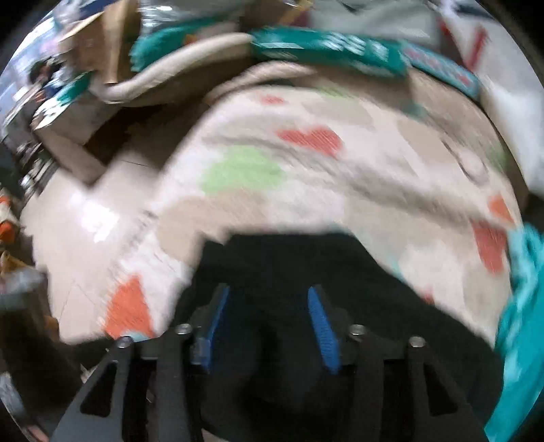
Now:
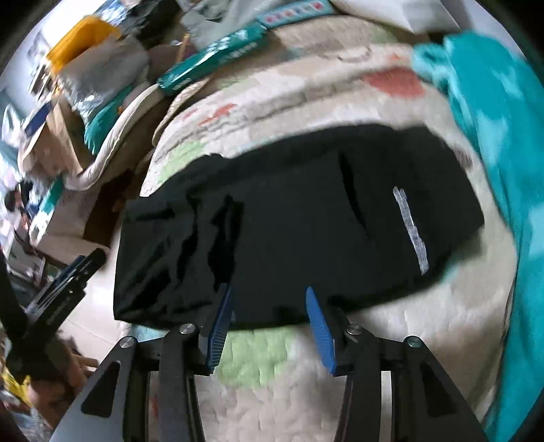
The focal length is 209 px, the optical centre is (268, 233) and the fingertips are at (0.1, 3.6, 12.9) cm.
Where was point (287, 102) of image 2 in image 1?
[401, 196]
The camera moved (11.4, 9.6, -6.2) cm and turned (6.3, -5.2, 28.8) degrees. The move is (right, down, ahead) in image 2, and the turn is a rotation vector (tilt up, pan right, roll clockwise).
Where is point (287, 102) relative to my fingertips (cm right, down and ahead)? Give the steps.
Match in image 1: (401, 196)
Lens distortion: too large to triangulate
Depth by eye ≈ 26.4 cm
Right of the camera ≈ 2.8 cm
Down from the camera ≈ -19.3 cm
From the fingertips = (right, down, depth) − fingertips = (2.8, -19.3, 26.4) − (0.1, 3.6, 12.9) = (2.7, -22.9, 13.5) cm
Between the fingers? no
